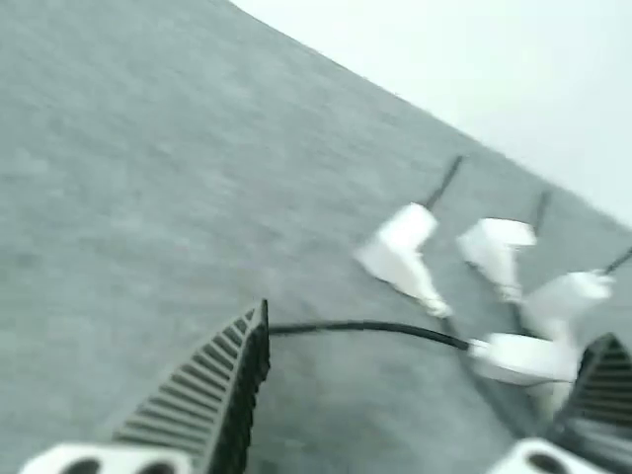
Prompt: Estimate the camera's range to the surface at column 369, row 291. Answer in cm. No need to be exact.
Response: Around 26 centimeters

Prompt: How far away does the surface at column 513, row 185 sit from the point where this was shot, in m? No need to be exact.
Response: Around 0.41 meters

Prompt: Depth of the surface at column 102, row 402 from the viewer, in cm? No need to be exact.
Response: Around 17 centimeters

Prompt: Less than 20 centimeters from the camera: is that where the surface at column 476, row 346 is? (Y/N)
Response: N

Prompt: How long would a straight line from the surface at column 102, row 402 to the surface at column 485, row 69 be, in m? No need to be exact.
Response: Around 0.39 meters

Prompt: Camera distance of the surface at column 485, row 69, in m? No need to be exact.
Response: Around 0.40 meters

